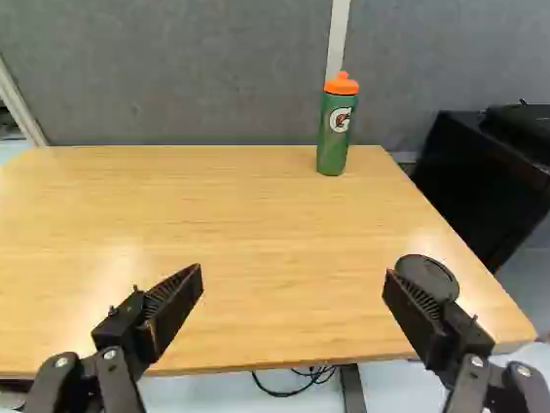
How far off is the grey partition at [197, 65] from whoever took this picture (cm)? 63.0 cm
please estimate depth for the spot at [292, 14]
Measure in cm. 57.1 cm
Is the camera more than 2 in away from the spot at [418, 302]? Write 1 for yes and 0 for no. 1
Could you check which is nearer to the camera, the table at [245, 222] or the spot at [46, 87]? The table at [245, 222]
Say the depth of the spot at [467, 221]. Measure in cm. 57.0 cm
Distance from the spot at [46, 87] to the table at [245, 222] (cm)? 67.9 cm
